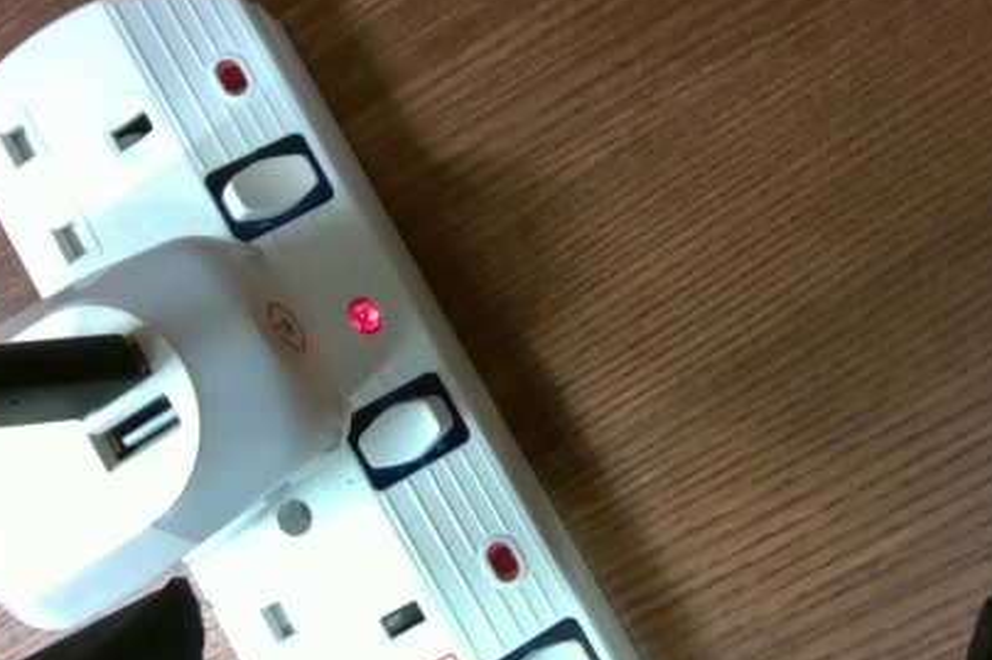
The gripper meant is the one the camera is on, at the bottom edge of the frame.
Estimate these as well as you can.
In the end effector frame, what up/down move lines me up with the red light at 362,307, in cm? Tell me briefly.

Roughly 1.4 cm up.

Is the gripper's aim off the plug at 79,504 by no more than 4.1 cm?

No

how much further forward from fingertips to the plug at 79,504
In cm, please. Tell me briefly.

About 2.8 cm, forward only.

